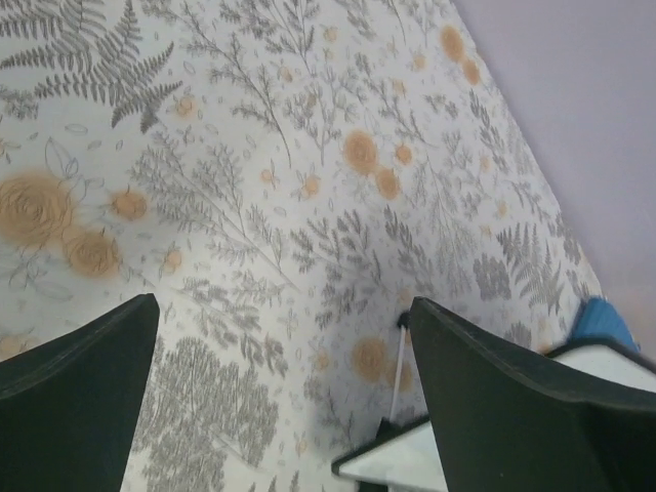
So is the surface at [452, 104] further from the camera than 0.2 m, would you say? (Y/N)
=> Y
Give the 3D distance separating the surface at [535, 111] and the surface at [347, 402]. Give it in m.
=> 0.415
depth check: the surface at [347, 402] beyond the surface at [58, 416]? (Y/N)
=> Y
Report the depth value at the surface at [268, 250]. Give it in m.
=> 0.334
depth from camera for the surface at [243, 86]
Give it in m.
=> 0.333
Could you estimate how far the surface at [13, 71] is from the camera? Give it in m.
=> 0.240
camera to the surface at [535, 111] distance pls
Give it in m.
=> 0.549
